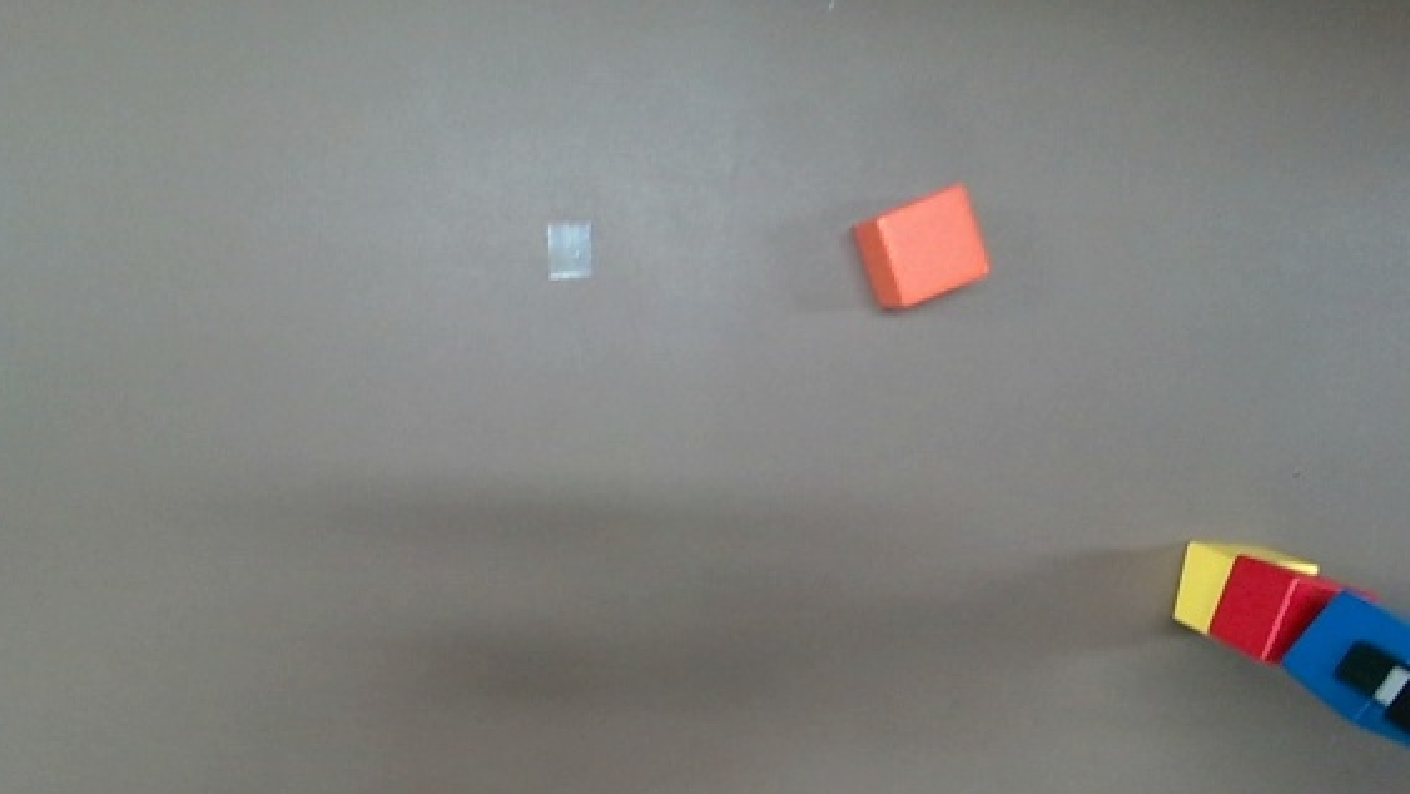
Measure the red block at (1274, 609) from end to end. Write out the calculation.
Physical size ≈ 4.9 cm
Opposite edges: (1257, 656), (1290, 570)
Apparent size = √((1290 − 1257)² + (656 − 570)²) = 92 px
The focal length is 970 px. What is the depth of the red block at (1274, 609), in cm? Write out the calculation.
Distance from the camera = focal length × physical size / apparent size = 970 × 4.9 / 92 = 51.7 cm
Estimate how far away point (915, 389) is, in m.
0.569
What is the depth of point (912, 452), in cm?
57.6
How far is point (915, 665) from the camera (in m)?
0.600
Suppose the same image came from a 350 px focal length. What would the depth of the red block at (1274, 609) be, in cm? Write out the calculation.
Distance from the camera = focal length × physical size / apparent size = 350 × 4.9 / 92 = 18.6 cm
